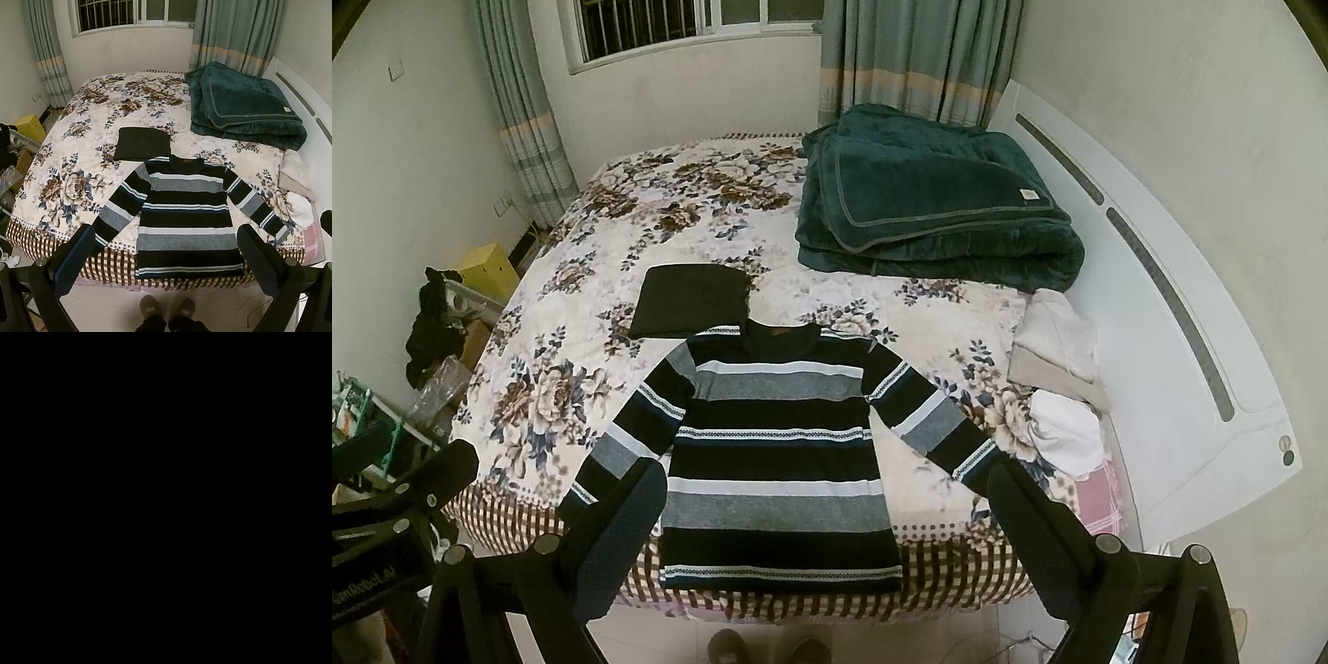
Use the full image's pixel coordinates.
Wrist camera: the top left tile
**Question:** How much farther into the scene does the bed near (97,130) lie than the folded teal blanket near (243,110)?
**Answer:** 5.5 inches.

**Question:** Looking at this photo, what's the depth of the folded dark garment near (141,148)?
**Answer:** 36.8 inches.

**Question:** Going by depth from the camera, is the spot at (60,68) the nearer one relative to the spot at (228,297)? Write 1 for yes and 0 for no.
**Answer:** 0

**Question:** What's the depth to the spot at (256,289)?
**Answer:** 34.2 inches.

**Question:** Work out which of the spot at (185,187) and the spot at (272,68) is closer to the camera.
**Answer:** The spot at (185,187).

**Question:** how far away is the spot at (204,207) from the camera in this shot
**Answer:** 30.4 inches.

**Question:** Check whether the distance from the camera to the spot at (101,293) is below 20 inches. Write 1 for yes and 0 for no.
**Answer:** 0

